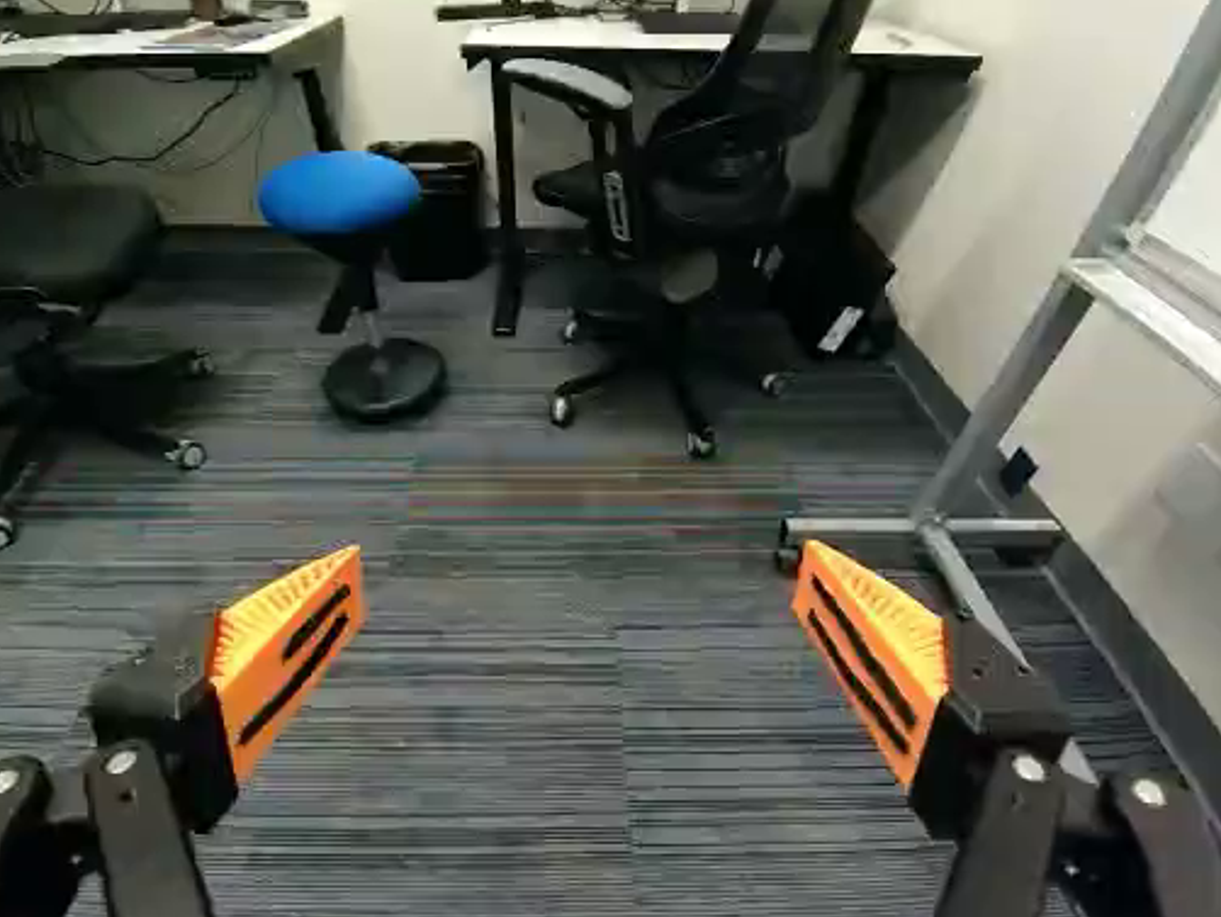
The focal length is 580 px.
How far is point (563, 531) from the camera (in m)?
1.218
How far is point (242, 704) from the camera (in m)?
0.125
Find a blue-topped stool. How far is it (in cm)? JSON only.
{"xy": [336, 203], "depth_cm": 108.9}
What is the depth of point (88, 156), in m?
1.960
